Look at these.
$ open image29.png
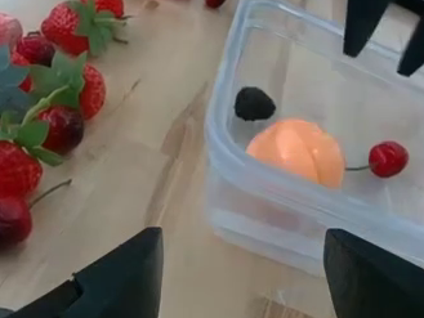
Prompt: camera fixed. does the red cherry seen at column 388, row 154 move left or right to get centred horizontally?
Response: left

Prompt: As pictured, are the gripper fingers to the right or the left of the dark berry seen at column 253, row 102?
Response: left

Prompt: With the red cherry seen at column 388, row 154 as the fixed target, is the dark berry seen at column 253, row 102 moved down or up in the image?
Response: down

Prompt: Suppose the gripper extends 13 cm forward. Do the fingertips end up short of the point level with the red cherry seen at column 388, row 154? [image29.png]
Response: yes

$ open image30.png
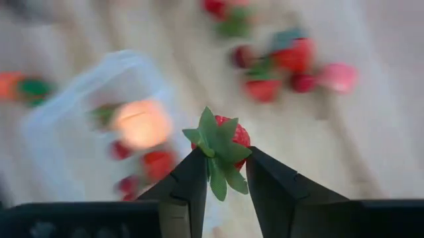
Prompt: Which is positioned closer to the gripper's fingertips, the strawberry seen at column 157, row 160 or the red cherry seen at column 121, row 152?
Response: strawberry

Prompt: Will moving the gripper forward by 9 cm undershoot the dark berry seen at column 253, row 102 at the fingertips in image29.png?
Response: yes

